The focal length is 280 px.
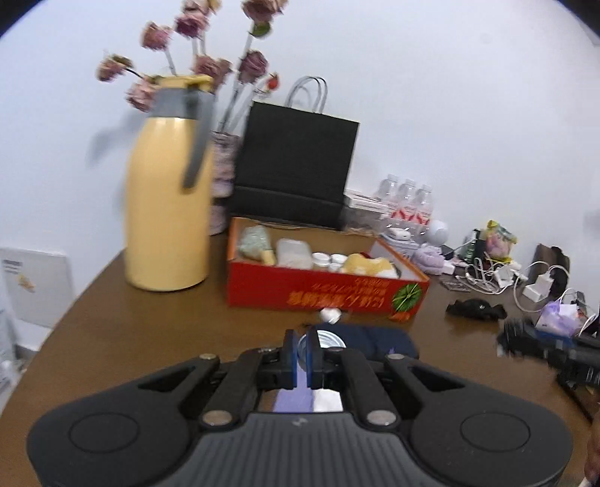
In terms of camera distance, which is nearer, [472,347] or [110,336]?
[110,336]

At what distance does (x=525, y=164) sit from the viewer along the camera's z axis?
77.2 cm

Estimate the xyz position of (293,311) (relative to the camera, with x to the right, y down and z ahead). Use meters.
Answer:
(-0.012, 0.059, 0.405)

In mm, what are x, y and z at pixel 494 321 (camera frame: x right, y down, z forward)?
(426, 111, 505)

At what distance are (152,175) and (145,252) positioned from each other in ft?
0.36

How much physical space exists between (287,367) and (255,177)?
0.56 meters

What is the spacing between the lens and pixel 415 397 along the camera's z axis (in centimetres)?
6.7

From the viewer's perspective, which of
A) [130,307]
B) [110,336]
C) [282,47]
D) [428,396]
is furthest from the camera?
[282,47]

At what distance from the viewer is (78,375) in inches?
7.96

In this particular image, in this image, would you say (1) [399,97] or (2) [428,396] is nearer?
(2) [428,396]

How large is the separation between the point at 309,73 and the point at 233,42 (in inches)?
8.56

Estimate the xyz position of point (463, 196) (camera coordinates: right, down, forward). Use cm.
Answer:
(53.9, -25.0, 79.6)

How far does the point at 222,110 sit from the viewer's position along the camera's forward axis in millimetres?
556

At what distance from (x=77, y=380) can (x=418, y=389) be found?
0.975 ft

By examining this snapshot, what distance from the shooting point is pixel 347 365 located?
0.09m

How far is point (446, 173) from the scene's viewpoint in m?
0.76

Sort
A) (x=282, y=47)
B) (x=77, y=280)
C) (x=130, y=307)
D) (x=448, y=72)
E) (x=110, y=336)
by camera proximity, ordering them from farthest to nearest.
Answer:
(x=77, y=280) > (x=448, y=72) > (x=282, y=47) > (x=130, y=307) > (x=110, y=336)

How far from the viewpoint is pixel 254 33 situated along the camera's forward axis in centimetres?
34.0

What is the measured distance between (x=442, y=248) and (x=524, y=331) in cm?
72.9

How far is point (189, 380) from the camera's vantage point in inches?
3.01

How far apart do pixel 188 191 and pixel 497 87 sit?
3.388 ft

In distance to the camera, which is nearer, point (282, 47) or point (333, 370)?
point (333, 370)

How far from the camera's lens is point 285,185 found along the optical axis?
0.61m
